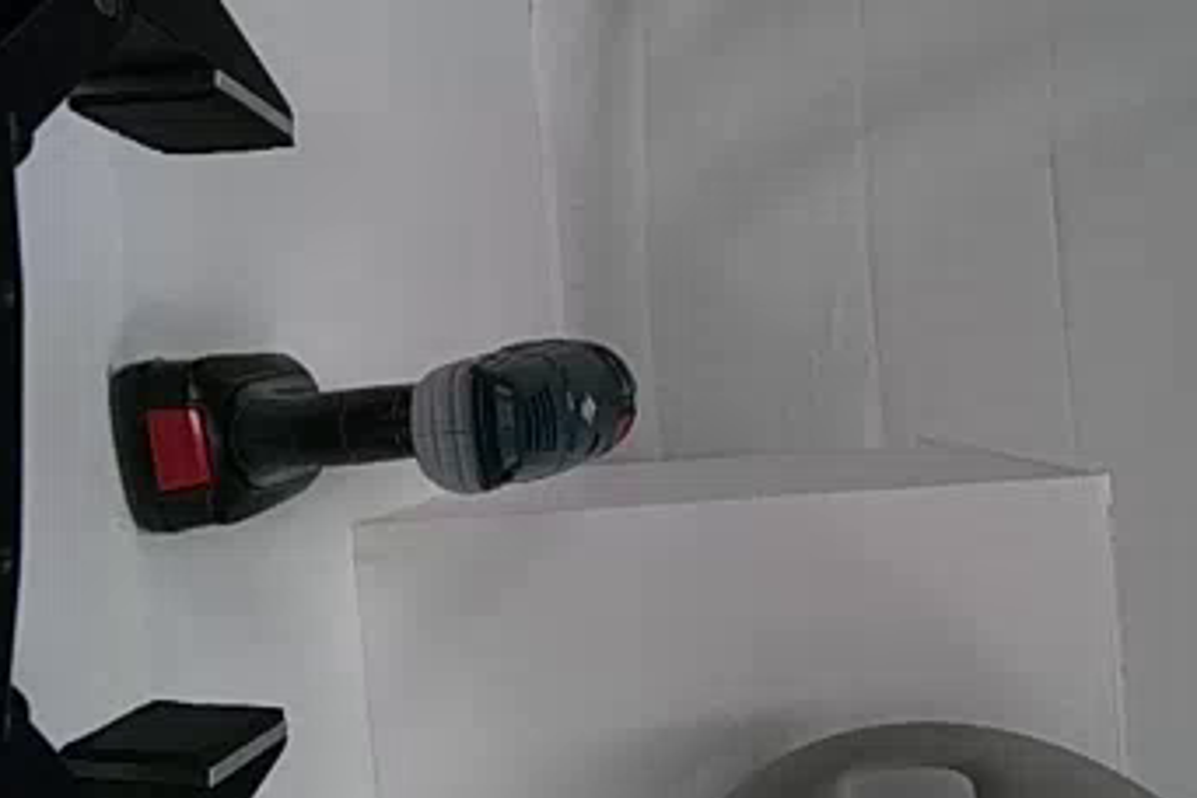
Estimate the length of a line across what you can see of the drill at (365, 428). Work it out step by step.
True span ≈ 18.8 cm
Edge pixels: (118, 450), (634, 405)
Span in pixels = √((634 − 118)² + (450 − 405)²) = 518 px
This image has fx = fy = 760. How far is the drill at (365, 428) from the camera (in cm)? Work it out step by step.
Depth = focal length × true span ÷ span in pixels = 760 × 18.8 ÷ 518 = 27.6 cm
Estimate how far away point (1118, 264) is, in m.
0.919
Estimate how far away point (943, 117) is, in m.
0.936
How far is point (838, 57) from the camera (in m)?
0.948
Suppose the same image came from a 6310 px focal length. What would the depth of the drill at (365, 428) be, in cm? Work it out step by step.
Depth = focal length × true span ÷ span in pixels = 6310 × 18.8 ÷ 518 = 229.0 cm
